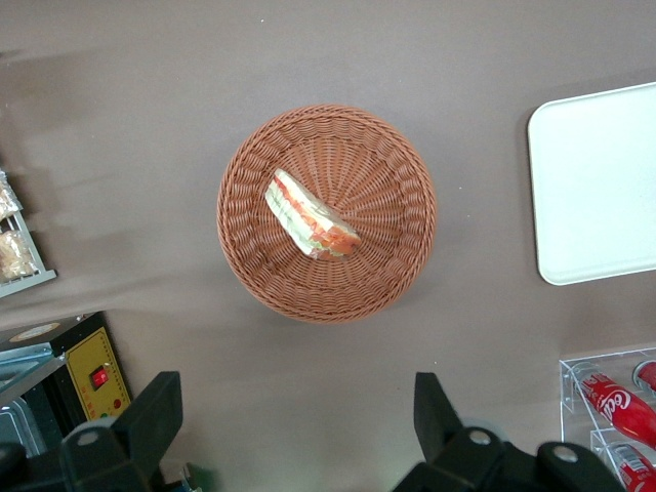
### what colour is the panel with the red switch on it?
the panel is yellow.

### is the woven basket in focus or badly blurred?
in focus

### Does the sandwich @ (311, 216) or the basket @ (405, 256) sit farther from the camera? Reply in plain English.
The basket sits farther back.

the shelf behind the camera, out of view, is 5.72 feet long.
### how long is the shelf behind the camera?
5.72 feet

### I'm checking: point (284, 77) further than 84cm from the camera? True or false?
False.

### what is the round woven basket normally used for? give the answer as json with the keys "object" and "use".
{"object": "woven basket", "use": "holding or serving items such as food"}

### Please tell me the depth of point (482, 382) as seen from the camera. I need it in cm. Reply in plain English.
It's roughly 63.7cm from the lens.

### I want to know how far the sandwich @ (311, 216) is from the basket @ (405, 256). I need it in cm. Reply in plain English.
My estimate is 16.1cm.

